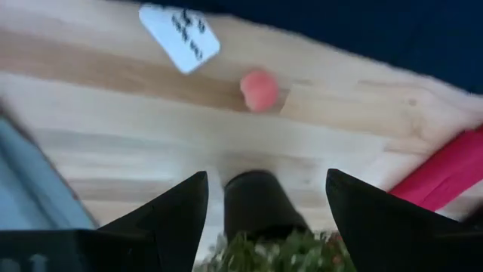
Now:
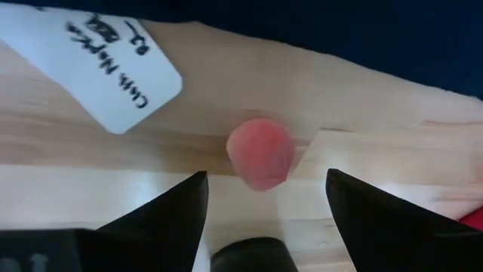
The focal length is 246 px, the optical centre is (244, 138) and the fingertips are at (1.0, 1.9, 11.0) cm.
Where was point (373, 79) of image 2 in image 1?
[324, 52]
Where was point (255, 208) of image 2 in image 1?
[256, 141]
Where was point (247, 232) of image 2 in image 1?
[250, 163]
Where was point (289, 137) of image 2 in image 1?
[275, 86]
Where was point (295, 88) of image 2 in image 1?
[278, 54]
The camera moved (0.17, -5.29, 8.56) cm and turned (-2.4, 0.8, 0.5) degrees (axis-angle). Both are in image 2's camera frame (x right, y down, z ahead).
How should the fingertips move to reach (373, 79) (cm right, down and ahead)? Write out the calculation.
Match in image 1: (324, 52)
Lens distortion: small
With the camera's turn undone = (324, 52) rotated by (2.4, -0.8, -0.5) degrees = (321, 40)
Disparity in x = 321 - 373 = -52 px
Pixels from centre = 321 - 244 = 77 px
Depth = (focal length * move right - pixels from centre * move ahead) / disparity = (246 * 0.17 - 77 * 8.56) / (-52) = (41.82 - 659.12) / (-52) = -617.3 / (-52) = 11.9 cm
Right of the camera: about 6.4 cm
Down from the camera: about -2.9 cm
Offset = (right, down, depth) - fingertips = (6.4, -2.9, 11.9) - (1.0, 1.9, 11.0) = (5.4, -4.8, 0.9) cm
Is that point where the fingertips would close? no
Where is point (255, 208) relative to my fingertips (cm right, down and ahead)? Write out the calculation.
Match in image 1: (256, 141)
Lens distortion: small
With the camera's turn undone = (256, 141) rotated by (2.4, -0.8, -0.5) degrees = (253, 131)
Disparity in y = 131 - 208 = -77 px
Pixels from centre = 131 - 138 = -7 px
Depth = (focal length * move down - pixels from centre * move ahead) / disparity = (246 * (-5.29) - (-7) * 8.56) / (-77) = (-1301.34 - (-59.92)) / (-77) = -1241.42 / (-77) = 16.1 cm
Right of the camera = (x - centre x) * depth / focal length = (255 - 244) * 16.1 / 246 = 0.7 cm
Down from the camera = (y - centre y) * depth / focal length = (208 - 138) * 16.1 / 246 = 4.6 cm
Offset = (right, down, depth) - fingertips = (0.7, 4.6, 16.1) - (1.0, 1.9, 11.0) = (-0.3, 2.7, 5.1) cm
Is that point where the fingertips would close? no
